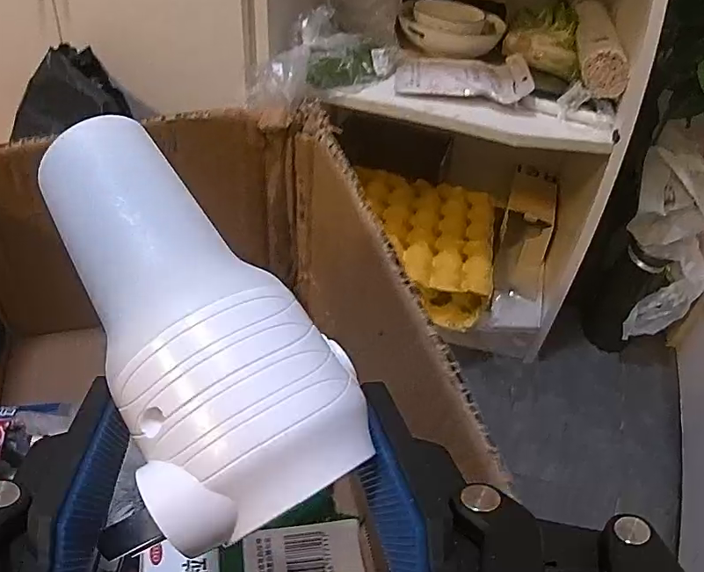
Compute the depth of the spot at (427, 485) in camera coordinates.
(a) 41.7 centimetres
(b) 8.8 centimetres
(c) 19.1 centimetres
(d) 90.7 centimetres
b
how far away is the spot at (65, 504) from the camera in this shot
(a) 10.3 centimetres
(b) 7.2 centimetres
b
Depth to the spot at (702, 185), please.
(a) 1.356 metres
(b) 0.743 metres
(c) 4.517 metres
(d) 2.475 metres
b
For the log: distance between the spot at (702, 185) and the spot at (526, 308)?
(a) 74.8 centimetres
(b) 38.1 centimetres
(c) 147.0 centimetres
b
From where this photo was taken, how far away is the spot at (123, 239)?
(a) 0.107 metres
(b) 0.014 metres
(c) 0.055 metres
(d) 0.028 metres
a
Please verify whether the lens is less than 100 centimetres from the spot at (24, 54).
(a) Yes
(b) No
a
